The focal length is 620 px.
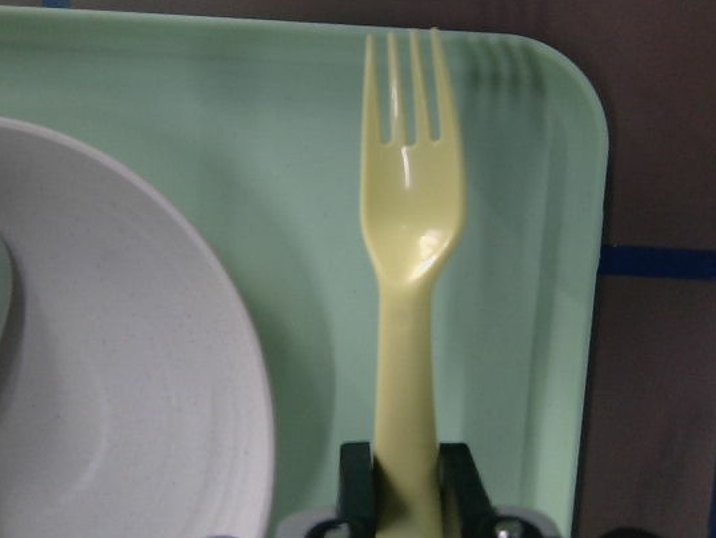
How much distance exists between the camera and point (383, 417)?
0.507ft

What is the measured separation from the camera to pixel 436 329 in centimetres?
20.5

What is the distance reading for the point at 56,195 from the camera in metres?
0.198

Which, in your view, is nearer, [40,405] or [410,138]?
[410,138]

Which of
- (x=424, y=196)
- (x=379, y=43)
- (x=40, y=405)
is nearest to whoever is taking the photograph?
(x=424, y=196)

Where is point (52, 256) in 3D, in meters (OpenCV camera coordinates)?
(-0.101, -0.004, 0.205)

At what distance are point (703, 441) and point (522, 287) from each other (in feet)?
0.256

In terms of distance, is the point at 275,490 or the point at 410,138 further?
the point at 275,490

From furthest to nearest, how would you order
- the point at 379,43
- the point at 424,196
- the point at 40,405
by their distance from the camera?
1. the point at 40,405
2. the point at 379,43
3. the point at 424,196

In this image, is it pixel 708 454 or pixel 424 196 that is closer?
pixel 424 196

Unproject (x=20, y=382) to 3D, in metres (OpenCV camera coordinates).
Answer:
(-0.114, 0.038, 0.209)

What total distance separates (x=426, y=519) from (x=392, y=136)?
0.327 ft

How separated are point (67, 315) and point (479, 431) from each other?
143 millimetres

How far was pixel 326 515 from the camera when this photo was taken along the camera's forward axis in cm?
12.5

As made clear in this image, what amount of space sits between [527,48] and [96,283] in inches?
6.23

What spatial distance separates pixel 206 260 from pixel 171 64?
73mm

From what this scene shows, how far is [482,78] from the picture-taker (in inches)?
7.82

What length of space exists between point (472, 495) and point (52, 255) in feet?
0.507

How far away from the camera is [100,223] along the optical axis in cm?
20.1

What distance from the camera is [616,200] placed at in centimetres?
20.0

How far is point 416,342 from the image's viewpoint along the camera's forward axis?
15.8cm

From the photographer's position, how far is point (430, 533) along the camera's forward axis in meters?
0.147

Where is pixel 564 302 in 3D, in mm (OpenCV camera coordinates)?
(67, 11, 200)
